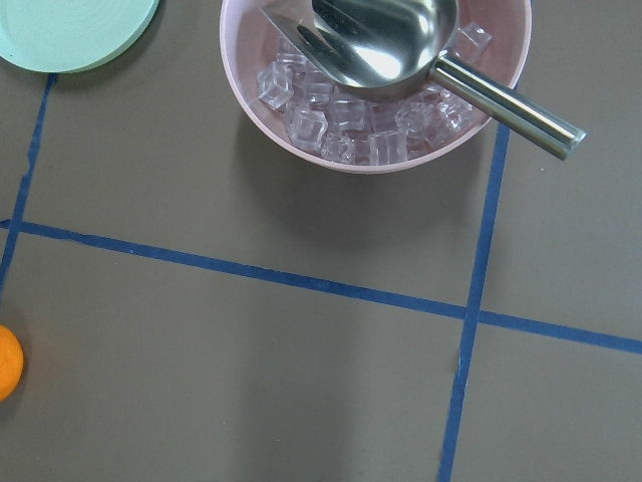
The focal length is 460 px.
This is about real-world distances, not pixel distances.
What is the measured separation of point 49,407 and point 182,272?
6.35 inches

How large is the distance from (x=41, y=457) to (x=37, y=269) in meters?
0.159

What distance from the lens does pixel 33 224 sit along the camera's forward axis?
0.412 metres

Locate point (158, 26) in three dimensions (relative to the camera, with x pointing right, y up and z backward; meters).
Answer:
(-0.147, 0.192, -0.418)

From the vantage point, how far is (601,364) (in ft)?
1.162

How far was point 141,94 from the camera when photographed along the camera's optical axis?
41.3 cm

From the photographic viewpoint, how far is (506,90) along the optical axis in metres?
0.269

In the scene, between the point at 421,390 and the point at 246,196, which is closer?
the point at 421,390

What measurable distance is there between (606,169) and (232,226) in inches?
12.06

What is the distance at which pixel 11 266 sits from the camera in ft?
1.345

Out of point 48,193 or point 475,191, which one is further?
point 48,193

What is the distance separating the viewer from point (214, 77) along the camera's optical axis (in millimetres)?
408

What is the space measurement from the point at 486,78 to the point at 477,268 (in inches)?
6.08

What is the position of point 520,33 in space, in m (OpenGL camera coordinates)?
(0.128, 0.133, -0.300)

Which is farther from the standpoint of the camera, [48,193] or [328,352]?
[48,193]

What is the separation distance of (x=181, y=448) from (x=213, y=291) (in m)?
0.130

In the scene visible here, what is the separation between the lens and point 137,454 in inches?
15.06

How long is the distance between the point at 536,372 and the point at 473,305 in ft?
0.223

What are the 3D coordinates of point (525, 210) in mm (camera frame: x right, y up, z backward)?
(162, 23, -371)

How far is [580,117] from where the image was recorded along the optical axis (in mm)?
373

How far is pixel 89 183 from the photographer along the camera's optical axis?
41.0 cm
